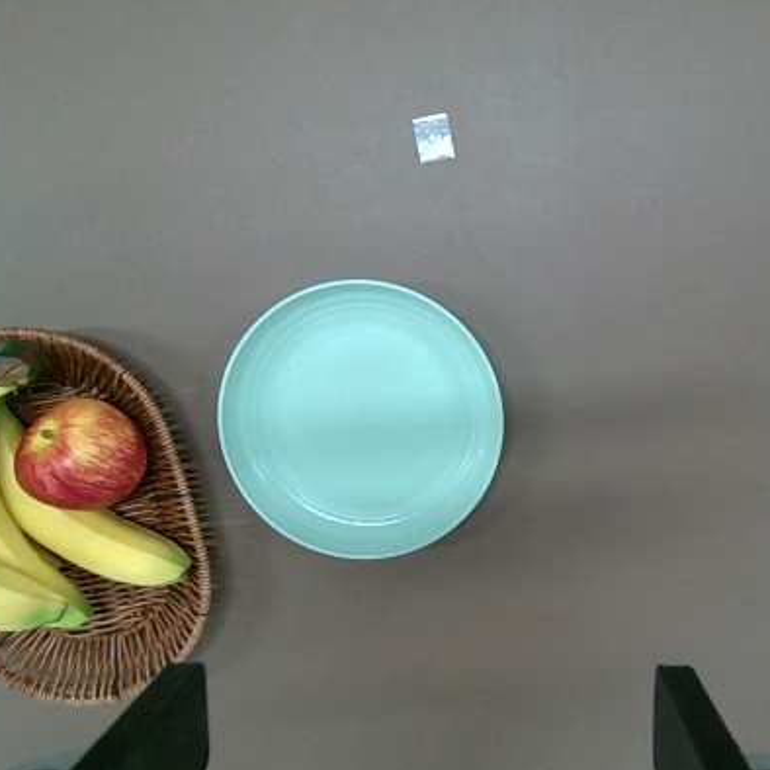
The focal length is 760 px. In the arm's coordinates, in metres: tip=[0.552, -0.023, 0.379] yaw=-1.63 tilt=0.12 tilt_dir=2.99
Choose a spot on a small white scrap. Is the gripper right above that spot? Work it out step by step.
Small white scrap: at (432, 137)
Where the gripper would land: (472, 375)
Offset right in the image ≈ -0.024 m
Offset up in the image ≈ 0.161 m
Image right, in the arm's axes = (cos(yaw), sin(yaw)) = (cos(-1.63), sin(-1.63)) = (-0.059, -0.998)
Image up, in the arm's axes = (-sin(yaw), cos(yaw)) = (0.998, -0.059)
Move = offset right · image right + offset up · image up = -0.024 · (-0.059, -0.998) + 0.161 · (0.998, -0.059) = (0.162, 0.014) m
New position = tip + move = (0.552, -0.023) + (0.162, 0.014) = (0.714, -0.009) m
Distance to move = √(0.162² + 0.014²) = 0.163 m
Lined up (within 0.02 m)? 0.163 ≥ 0.02, so no
